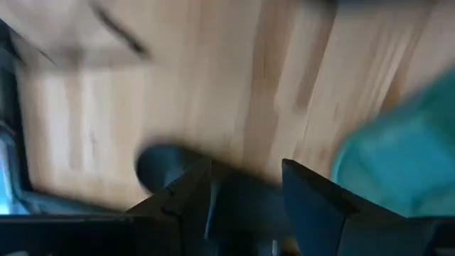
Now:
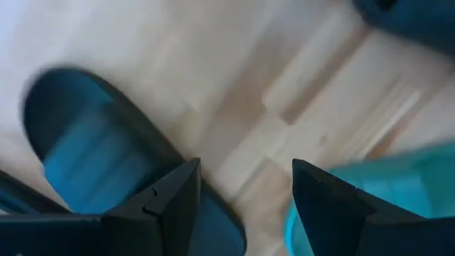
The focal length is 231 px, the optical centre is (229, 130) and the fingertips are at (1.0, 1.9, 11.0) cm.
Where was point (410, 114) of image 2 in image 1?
[407, 55]
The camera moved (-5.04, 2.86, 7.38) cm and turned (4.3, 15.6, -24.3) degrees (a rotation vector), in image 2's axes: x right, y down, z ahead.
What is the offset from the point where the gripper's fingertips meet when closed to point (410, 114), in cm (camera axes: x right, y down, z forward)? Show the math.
Match in image 1: (407, 55)
Lens distortion: small
With the camera's turn undone = (407, 55) rotated by (-4.3, -15.6, 24.3) degrees = (331, 138)
Shift in x = 331 - 410 = -79 px
Pixels from centre = 331 - 229 = 102 px
Depth = (focal length * move right - pixels from centre * move ahead) / shift = (231 * (-5.04) - 102 * 7.38) / (-79) = (-1164.24 - 752.76) / (-79) = -1917 / (-79) = 24.3 cm
Right of the camera ~ 19.3 cm
Down from the camera ~ -1.7 cm
From the fingertips = (right, down, depth) - fingertips = (19.3, -1.7, 24.3) - (1.0, 1.9, 11.0) = (18.3, -3.6, 13.3) cm
Would closing now pinch that exact spot? no
